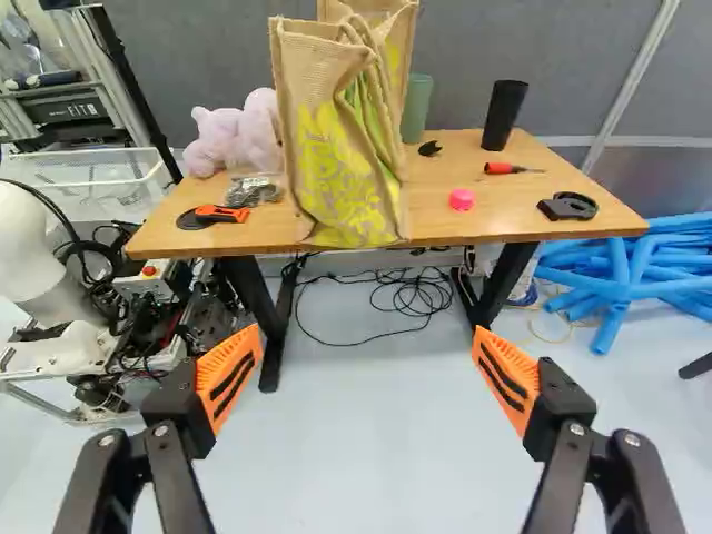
**Estimate depth: the spot at column 241, row 493.
[A] 29.9 inches [B] 18.8 inches [C] 11.8 inches [D] 7.4 inches**
A

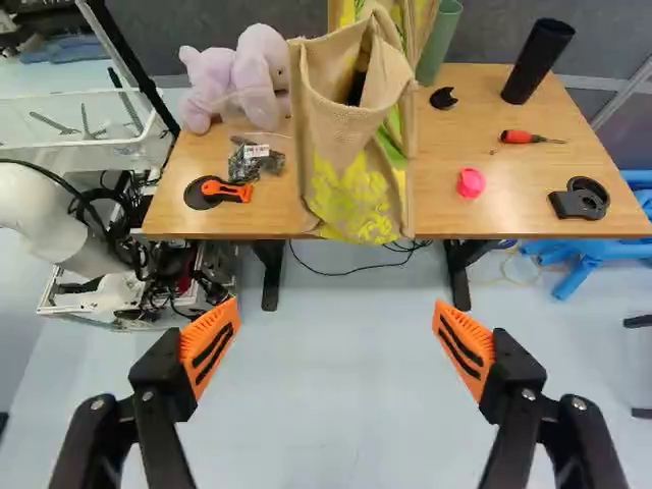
**Estimate depth: the spot at column 551, row 115.
[A] 53.5 inches [B] 24.5 inches**
B

